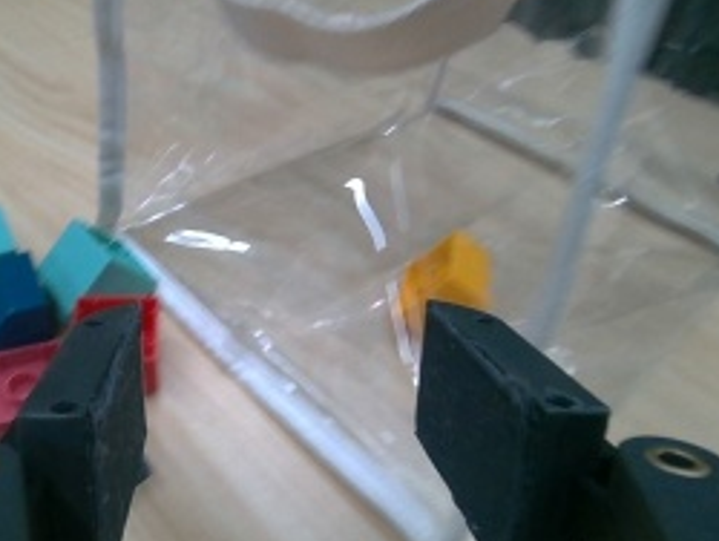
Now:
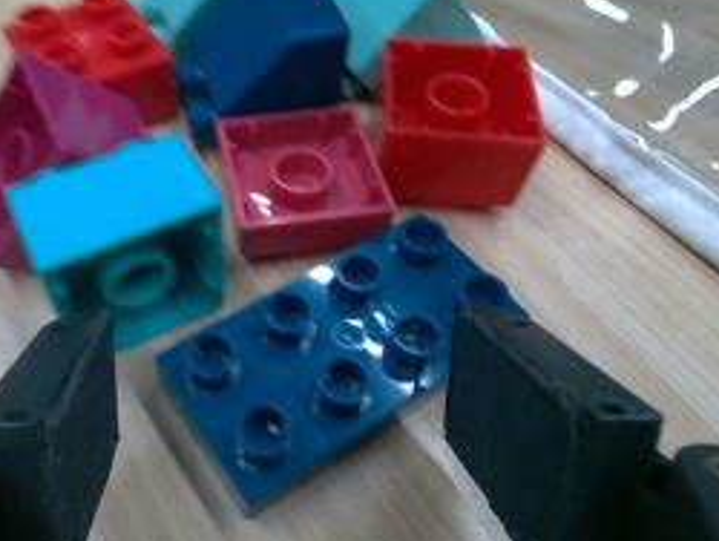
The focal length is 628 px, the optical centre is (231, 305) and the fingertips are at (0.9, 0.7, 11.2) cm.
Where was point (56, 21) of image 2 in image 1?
out of view
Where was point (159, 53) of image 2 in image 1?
out of view
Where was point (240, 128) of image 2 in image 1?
out of view
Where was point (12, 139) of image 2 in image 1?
out of view
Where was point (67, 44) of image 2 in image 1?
out of view
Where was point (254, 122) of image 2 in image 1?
out of view
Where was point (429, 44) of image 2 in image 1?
[102, 300]
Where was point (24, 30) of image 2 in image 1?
out of view
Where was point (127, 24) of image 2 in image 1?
out of view
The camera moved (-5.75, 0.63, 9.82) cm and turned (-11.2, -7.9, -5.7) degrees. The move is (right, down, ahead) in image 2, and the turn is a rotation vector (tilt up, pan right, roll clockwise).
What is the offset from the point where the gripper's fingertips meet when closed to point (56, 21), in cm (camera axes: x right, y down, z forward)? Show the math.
Match in image 1: out of view, so can't triangulate
Depth ≈ 14.7 cm
Right of the camera = (x − centre x) × depth ÷ focal length = (56 − 231) × 14.7 ÷ 628 = -4.1 cm
Down from the camera = (y − centre y) × depth ÷ focal length = (21 − 305) × 14.7 ÷ 628 = -6.6 cm
Offset = (right, down, depth) − fingertips = (-4.1, -6.6, 14.7) − (0.9, 0.7, 11.2) = (-5.0, -7.3, 3.5) cm
If I closed now, would that point be between the fingertips? no
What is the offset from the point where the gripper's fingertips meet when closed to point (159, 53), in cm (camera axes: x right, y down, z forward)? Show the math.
Match in image 1: out of view, so can't triangulate
Depth ≈ 14.5 cm
Right of the camera = (x − centre x) × depth ÷ focal length = (159 − 231) × 14.5 ÷ 628 = -1.7 cm
Down from the camera = (y − centre y) × depth ÷ focal length = (53 − 305) × 14.5 ÷ 628 = -5.8 cm
Offset = (right, down, depth) − fingertips = (-1.7, -5.8, 14.5) − (0.9, 0.7, 11.2) = (-2.6, -6.5, 3.3) cm
If I closed now, would that point be between the fingertips? no
